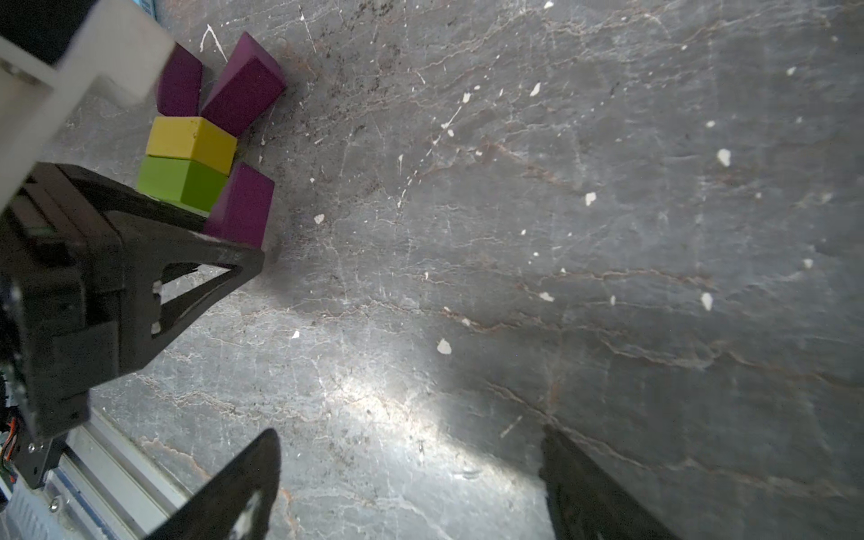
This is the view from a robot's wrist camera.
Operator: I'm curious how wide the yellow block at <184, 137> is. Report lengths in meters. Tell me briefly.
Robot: In reality, the yellow block at <184, 137> is 0.029 meters wide.
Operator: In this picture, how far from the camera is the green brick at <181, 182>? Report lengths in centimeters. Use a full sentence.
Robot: From the lens, the green brick at <181, 182> is about 21.1 centimeters away.
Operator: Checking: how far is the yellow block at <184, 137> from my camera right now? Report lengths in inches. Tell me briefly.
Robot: The yellow block at <184, 137> sits 8.5 inches from the camera.
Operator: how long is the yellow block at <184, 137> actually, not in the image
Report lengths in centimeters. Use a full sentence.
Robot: The object referred to as the yellow block at <184, 137> is roughly 6.4 centimeters long.
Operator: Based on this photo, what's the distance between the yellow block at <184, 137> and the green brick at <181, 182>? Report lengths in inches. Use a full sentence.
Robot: The yellow block at <184, 137> and the green brick at <181, 182> sit about 1.3 inches from each other.
